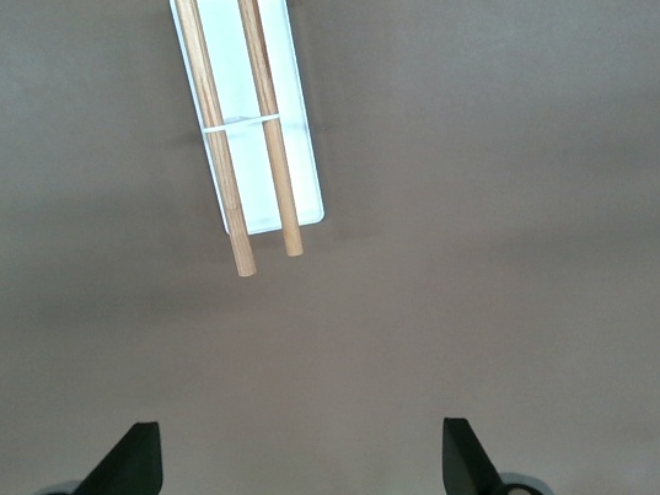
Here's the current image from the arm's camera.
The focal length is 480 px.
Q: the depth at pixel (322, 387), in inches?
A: 22.7
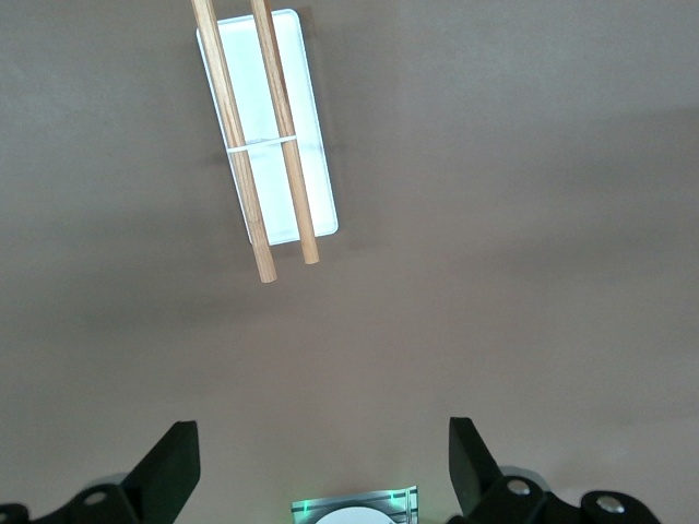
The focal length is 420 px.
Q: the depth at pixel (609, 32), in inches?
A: 18.4
